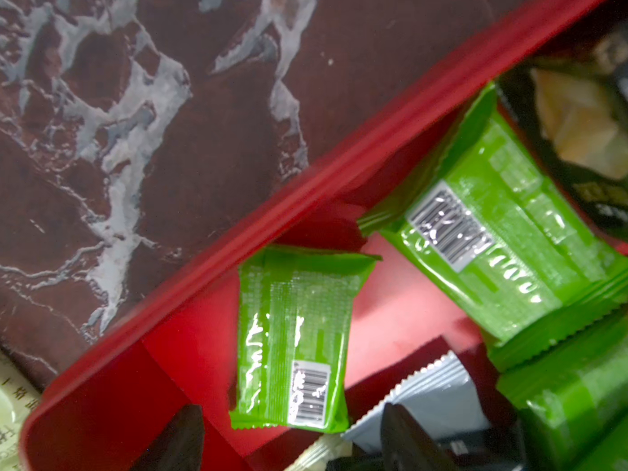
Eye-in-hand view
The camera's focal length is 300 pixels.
the black packet located at (487, 454) vert. offset from the tool axis, wrist cam: 0.8 inches down.
gripper advance to level with the green cookie packet located at (574, 388): 0.3 inches.
distance, fingertips to the red tray located at (161, 364): 2.9 inches.
L/R of the black packet located at (487, 454) w.r.t. gripper: Right.
fingertip-to-green cookie packet located at (574, 388) lateral offset: 3.7 inches right.
